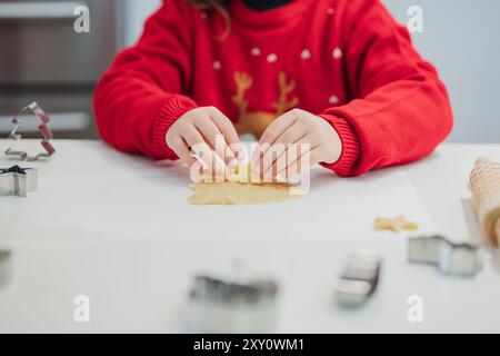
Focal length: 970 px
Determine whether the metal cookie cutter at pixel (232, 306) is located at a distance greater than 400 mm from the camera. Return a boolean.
True
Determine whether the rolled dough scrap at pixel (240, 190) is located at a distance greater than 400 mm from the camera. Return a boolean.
True
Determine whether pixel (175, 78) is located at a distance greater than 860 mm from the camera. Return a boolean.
True
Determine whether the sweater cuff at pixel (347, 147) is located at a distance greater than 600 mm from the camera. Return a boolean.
True
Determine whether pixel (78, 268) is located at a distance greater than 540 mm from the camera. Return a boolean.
True
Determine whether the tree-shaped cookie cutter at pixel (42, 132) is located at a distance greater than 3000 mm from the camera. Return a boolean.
False
